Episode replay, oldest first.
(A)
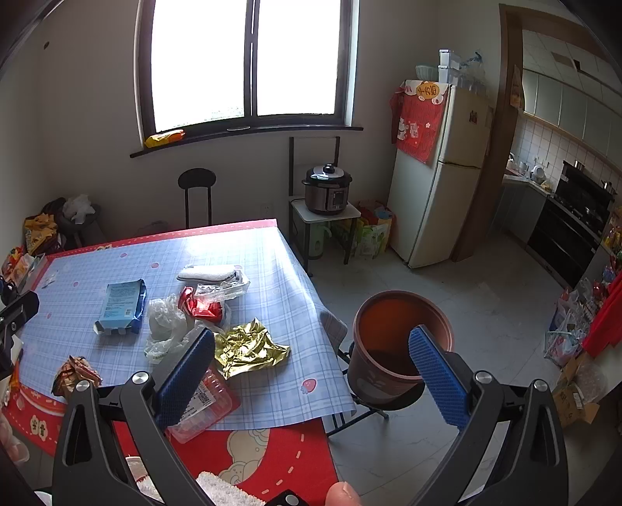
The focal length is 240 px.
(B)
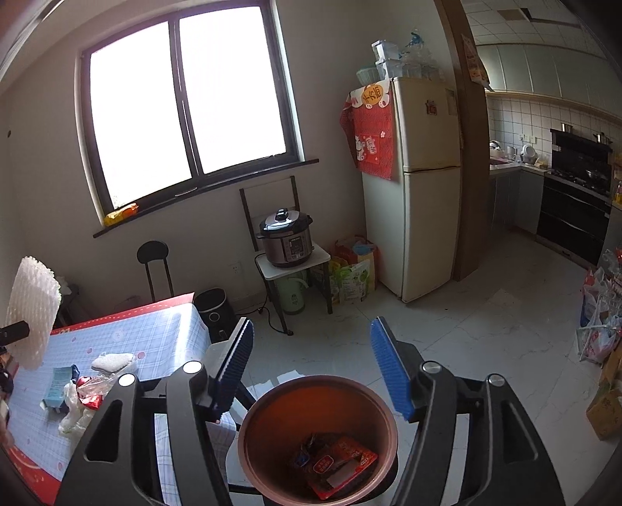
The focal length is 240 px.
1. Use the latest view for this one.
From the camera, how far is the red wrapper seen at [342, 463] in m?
0.4
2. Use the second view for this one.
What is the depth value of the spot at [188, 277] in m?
1.5
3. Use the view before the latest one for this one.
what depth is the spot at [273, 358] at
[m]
0.4
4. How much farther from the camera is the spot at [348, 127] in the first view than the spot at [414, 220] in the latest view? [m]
0.3
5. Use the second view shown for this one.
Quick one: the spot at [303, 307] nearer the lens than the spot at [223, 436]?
No
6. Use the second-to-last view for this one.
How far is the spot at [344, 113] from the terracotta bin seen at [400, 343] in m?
1.6
